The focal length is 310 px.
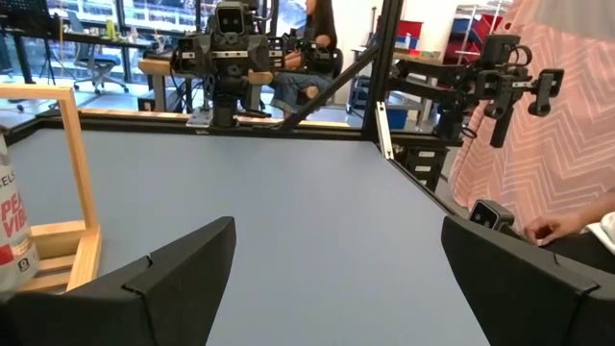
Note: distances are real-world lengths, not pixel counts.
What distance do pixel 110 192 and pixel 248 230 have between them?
8.63 inches

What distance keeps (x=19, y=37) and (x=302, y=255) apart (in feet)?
11.77

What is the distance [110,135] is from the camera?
0.67 m

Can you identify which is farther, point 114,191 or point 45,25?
point 45,25

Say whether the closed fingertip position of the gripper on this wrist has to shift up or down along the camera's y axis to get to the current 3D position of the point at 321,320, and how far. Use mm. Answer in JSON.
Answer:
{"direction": "down", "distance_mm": 118}

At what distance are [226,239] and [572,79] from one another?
7.810ft

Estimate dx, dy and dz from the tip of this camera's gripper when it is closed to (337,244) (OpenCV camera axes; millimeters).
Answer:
(26, 72, 302)

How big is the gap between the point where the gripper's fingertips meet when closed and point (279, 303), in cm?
22.8

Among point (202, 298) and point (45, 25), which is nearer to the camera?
point (202, 298)

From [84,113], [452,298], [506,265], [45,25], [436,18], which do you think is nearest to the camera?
[506,265]

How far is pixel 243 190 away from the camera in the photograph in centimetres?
51.6

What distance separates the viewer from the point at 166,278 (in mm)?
65

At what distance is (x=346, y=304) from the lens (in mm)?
317

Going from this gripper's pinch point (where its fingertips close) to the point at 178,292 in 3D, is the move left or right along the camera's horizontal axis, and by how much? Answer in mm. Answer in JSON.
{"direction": "left", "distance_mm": 40}

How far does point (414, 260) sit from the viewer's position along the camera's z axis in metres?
0.40

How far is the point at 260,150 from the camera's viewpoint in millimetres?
705

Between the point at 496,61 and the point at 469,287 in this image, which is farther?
the point at 496,61

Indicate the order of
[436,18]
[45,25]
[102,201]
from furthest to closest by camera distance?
[436,18] → [45,25] → [102,201]

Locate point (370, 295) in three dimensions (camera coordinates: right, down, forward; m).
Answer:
(0.065, 0.129, 0.333)

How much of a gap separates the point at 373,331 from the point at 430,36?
3.94m

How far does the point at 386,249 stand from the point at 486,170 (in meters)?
2.34

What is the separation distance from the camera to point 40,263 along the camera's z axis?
0.30 meters

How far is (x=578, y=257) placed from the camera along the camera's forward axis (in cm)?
66.0

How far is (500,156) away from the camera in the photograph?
7.448ft

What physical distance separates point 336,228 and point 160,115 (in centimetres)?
57.0

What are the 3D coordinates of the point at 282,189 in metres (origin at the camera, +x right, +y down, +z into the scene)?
(-0.047, 0.024, 0.538)

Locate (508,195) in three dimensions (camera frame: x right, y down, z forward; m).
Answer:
(1.411, 0.142, 2.193)
